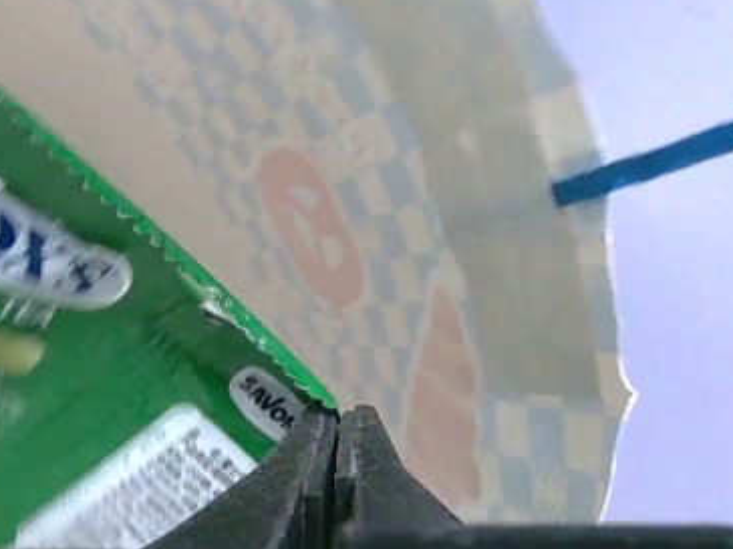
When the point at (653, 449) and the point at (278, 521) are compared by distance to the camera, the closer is the point at (278, 521).
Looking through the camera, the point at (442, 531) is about 0.03 m away.
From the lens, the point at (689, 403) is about 0.59 m away.
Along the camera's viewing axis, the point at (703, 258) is 0.59 m out.
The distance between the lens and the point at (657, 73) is 0.62 m.
